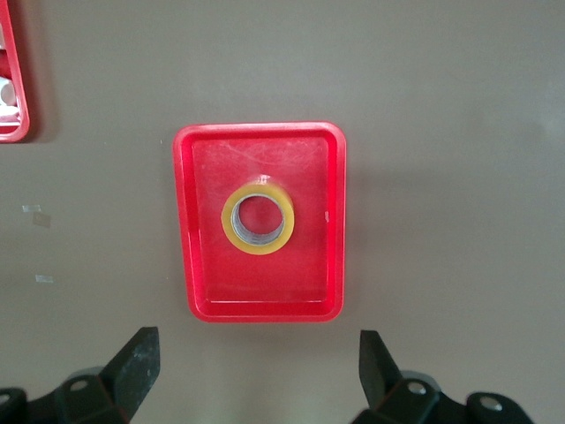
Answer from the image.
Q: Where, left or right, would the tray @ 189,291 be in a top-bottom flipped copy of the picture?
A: Left
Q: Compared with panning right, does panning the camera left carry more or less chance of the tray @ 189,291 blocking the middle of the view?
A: More
